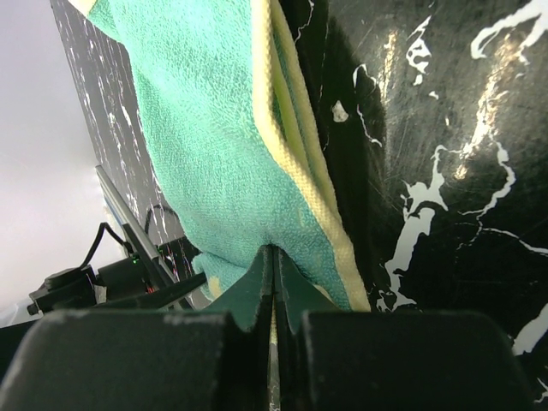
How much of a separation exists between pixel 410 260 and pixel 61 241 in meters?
0.815

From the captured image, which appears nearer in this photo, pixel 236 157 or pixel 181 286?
pixel 236 157

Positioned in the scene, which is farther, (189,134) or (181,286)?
(181,286)

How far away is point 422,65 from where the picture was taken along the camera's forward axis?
7.8cm

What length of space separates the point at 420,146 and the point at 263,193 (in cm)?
6.1

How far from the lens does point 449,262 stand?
0.088 m

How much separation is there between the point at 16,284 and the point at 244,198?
0.822 m

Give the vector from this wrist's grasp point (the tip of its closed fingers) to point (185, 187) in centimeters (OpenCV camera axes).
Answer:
(-4.7, -3.1, 2.7)

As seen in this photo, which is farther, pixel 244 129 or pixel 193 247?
pixel 193 247

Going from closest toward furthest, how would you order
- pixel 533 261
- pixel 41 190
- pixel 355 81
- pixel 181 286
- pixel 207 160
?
pixel 533 261 → pixel 355 81 → pixel 207 160 → pixel 181 286 → pixel 41 190

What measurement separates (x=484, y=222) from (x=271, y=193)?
2.71 inches

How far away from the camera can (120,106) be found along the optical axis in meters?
0.340

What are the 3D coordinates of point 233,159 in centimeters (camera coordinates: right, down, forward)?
(-1.8, -2.0, 13.8)

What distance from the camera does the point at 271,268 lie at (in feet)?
0.374

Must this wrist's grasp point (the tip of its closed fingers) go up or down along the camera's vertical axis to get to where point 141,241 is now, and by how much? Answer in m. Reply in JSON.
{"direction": "down", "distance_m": 0.027}

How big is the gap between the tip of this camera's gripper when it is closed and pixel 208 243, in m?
0.052

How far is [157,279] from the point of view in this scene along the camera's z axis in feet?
1.504

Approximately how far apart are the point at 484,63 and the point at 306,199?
0.188 ft

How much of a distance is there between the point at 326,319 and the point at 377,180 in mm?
74

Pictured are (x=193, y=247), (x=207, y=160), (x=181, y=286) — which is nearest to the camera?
(x=207, y=160)

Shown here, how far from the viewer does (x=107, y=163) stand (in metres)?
0.536

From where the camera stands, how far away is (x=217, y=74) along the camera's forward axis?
0.398ft

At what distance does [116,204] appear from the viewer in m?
0.576

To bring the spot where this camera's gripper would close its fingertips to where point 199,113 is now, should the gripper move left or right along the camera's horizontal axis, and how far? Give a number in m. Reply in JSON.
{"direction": "left", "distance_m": 0.032}

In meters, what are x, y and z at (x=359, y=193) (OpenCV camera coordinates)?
(0.026, -0.005, 0.107)

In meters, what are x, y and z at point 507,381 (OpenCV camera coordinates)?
(0.021, 0.015, 0.030)

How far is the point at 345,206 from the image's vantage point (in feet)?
0.377
